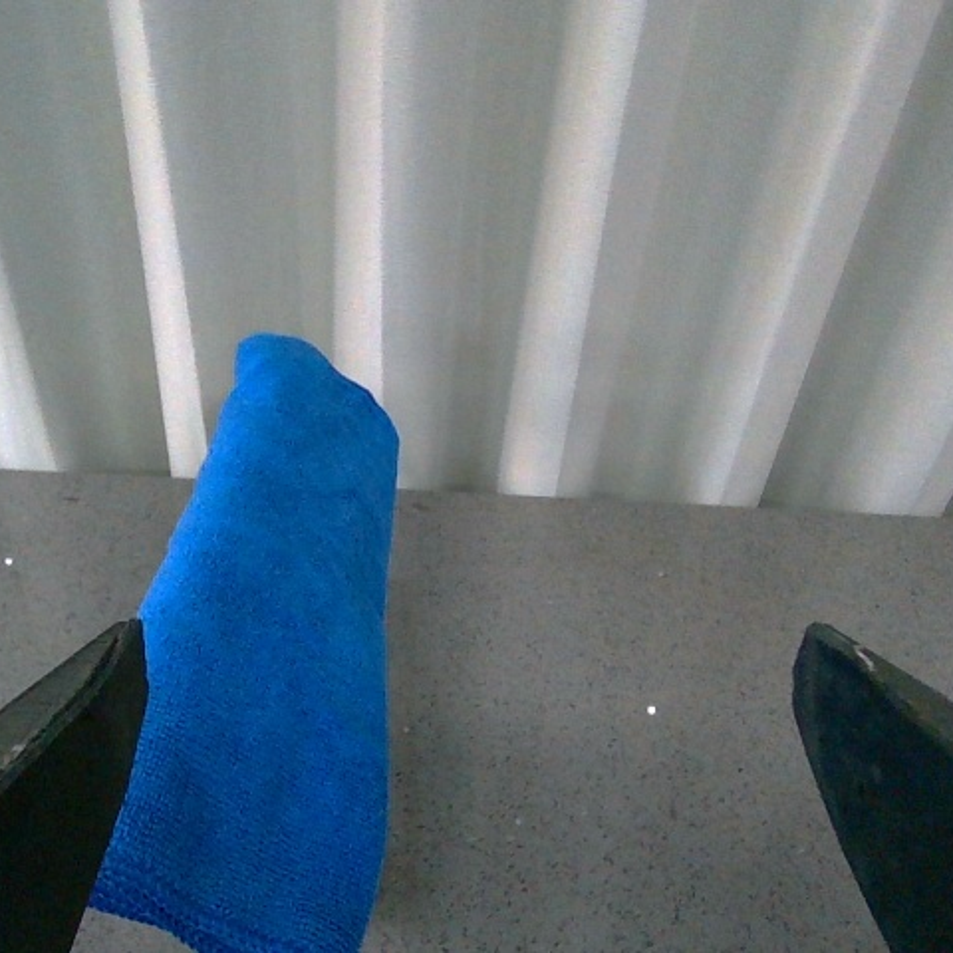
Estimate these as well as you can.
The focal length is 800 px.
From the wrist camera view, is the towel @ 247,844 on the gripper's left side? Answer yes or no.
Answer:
yes
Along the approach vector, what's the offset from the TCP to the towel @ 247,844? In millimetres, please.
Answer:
75
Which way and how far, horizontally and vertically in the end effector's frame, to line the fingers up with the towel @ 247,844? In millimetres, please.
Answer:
left: 52, down: 143
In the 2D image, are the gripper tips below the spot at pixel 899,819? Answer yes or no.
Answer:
no
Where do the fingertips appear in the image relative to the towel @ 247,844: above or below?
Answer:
above
